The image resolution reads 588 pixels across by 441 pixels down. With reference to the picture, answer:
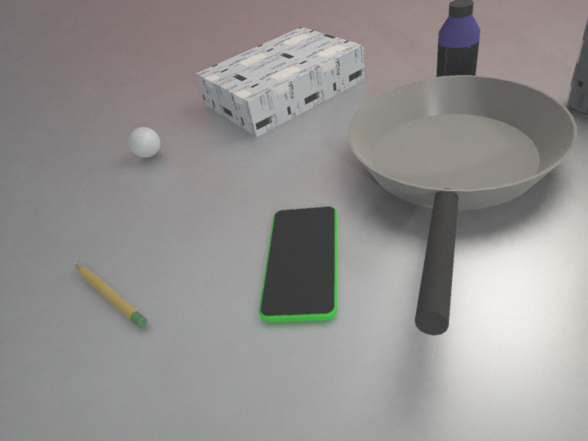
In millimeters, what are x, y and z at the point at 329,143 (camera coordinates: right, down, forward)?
(48, -102, 601)

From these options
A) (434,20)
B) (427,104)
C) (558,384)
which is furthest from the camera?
(434,20)

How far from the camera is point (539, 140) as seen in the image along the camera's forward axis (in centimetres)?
51.4

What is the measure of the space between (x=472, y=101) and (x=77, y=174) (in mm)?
555

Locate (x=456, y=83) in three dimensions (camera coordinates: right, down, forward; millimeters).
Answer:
(213, -179, 588)

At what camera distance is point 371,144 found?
0.56 metres

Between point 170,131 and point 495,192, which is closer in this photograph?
point 495,192

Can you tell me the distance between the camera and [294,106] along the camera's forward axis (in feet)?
2.16

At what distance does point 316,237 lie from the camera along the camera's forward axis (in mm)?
460

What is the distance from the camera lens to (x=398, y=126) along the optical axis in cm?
59.7

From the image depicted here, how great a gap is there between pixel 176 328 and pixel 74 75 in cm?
76.9

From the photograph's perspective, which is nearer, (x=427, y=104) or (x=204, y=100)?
(x=427, y=104)

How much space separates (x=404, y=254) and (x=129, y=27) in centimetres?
103.5

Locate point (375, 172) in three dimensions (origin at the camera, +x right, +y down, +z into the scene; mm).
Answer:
(84, -50, 468)

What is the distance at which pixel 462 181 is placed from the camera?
494 millimetres

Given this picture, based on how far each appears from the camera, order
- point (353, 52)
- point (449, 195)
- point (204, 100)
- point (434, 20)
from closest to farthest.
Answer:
point (449, 195) → point (353, 52) → point (204, 100) → point (434, 20)

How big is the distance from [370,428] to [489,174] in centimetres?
30.9

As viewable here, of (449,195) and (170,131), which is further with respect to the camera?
(170,131)

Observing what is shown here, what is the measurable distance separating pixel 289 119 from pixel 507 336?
0.43 m

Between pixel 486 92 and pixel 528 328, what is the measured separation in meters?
0.34

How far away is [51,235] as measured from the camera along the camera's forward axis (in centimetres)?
55.1

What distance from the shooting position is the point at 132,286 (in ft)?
1.52

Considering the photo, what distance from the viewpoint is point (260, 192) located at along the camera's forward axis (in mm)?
547
